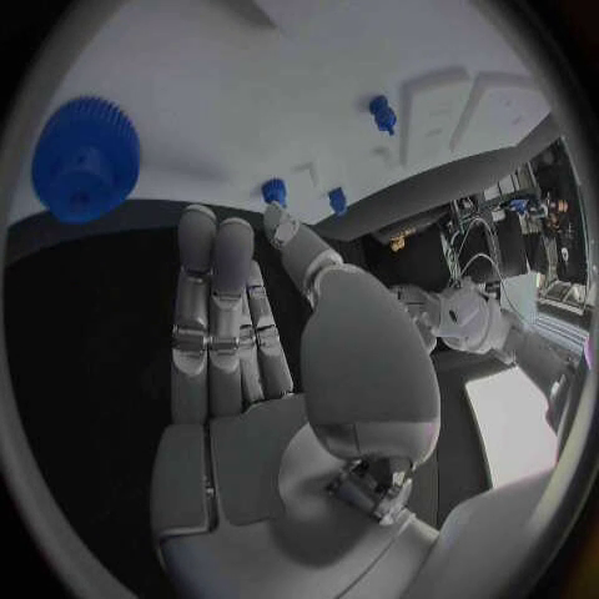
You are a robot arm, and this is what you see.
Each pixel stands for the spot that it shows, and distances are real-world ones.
**Question:** Tell me how far it is between pixel (265, 161) and pixel (367, 175). Answer in a sentence.
**Answer:** I get 12.9 cm.

**Question:** quick check: pixel (265, 161) or pixel (428, 278) closer to cam? Tell me briefly.
**Answer:** Pixel (265, 161).

**Question:** Which is closest to the camera between pixel (387, 152) and pixel (409, 257)? Answer in a sentence.
**Answer:** It looks like pixel (387, 152) is nearer.

**Question:** How far is pixel (161, 214) from where the picture was taken? Answer in a sentence.
**Answer:** I'd estimate 11.7 cm.

